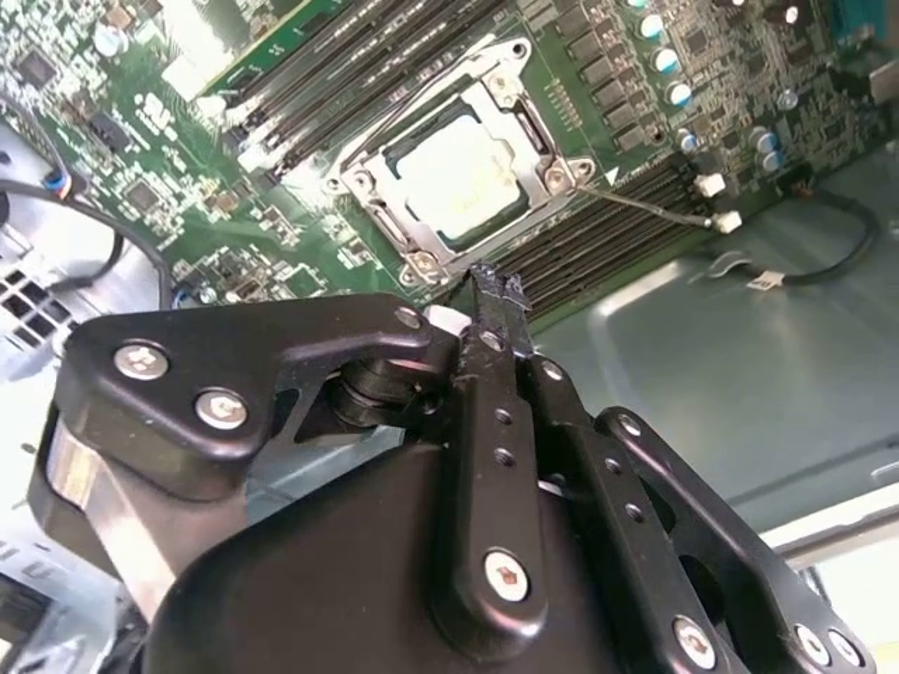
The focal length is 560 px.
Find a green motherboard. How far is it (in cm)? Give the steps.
Pixel: (204, 115)
Endpoints: (62, 151), (864, 151)
Size in pixels = 864 - 62 = 802 px
True size ≈ 34.3 cm
Depth = focal length · true size / size in pixels = 560 · 34.3 / 802 = 24.0 cm
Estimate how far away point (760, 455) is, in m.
0.17
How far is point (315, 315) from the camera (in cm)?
9.8
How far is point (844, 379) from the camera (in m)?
0.17
